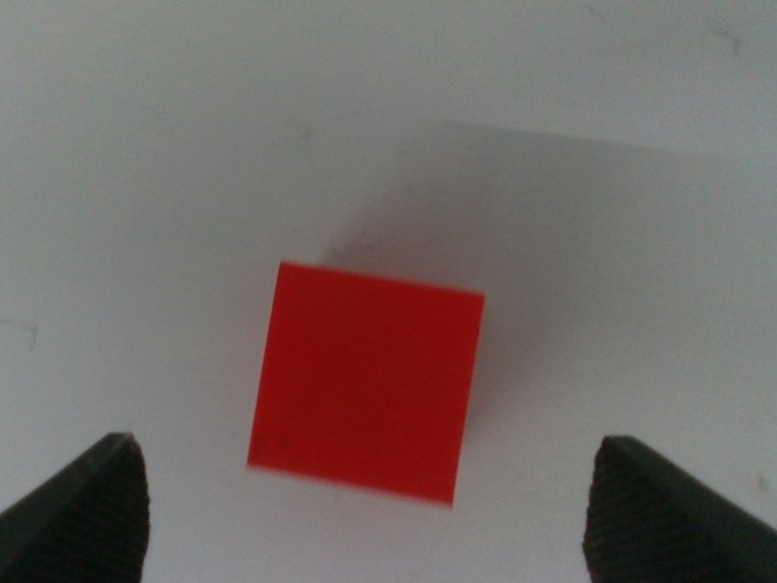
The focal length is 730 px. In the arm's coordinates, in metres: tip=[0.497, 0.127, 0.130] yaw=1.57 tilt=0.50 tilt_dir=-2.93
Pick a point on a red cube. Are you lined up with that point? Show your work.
Red cube: at (366, 384)
Going straight down, the gripper lands at: (378, 464)
Gap right in the picture ≈ -0.002 m
Gap up in the picture ≈ 0.018 m
Picture right, in the arm's axes = (cos(yaw), sin(yaw)) = (cos(1.57), sin(1.57)) = (0.001, 1.000)
Picture up, in the arm's axes = (-sin(yaw), cos(yaw)) = (-1.000, 0.001)
Move = gap right × picture right + gap up × picture up = -0.002 × (0.001, 1.000) + 0.018 × (-1.000, 0.001) = (-0.018, -0.002) m
Target = tip + move = (0.497, 0.127) + (-0.018, -0.002) = (0.479, 0.125) m
Distance to move = √((-0.018)² + (-0.002)²) = 0.018 m
Lined up (within 0.02 m)? 0.018 < 0.02, so yes
